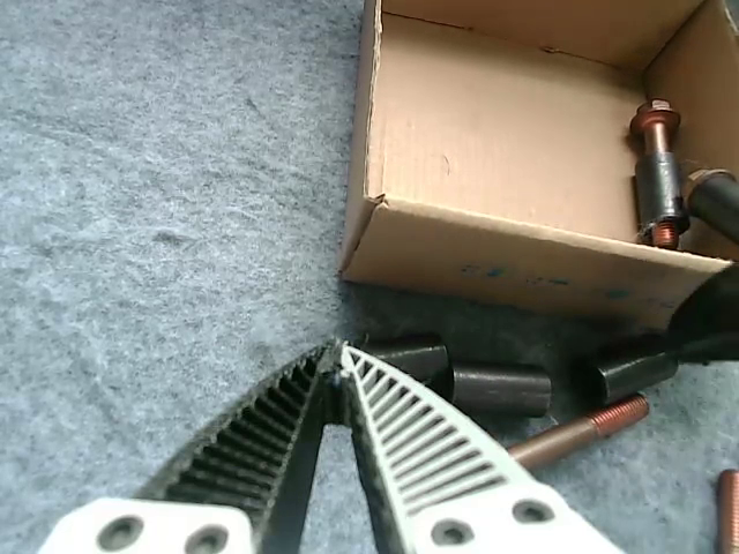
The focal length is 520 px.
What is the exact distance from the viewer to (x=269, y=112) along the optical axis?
0.695 ft

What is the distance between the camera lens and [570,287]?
0.172 metres

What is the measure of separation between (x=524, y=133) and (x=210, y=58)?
13.8 cm

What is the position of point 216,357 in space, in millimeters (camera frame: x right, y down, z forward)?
(-49, 25, 167)

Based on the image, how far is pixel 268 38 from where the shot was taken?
0.229 metres

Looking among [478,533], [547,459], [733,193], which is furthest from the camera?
[733,193]

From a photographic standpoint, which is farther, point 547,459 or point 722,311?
point 547,459

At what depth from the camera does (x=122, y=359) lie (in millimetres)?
161

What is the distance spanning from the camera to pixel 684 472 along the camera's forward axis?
17.9cm

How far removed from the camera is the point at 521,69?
24.6cm

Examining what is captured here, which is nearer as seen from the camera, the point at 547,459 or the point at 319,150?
the point at 547,459

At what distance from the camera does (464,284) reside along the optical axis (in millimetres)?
177

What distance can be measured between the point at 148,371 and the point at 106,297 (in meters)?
0.029

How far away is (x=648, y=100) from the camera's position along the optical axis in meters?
0.257

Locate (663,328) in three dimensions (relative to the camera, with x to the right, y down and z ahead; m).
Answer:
(0.111, 0.019, 0.197)

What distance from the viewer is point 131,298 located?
170mm

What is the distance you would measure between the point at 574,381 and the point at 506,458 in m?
0.109

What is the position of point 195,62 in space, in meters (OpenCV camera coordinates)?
(-0.071, -0.089, 0.216)

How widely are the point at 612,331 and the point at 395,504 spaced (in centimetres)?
14.8

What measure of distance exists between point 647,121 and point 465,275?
0.136 meters

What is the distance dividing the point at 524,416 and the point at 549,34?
184 millimetres

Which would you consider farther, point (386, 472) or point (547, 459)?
point (547, 459)

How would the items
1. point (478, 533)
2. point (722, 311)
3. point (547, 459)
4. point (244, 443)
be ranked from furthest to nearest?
1. point (547, 459)
2. point (722, 311)
3. point (244, 443)
4. point (478, 533)
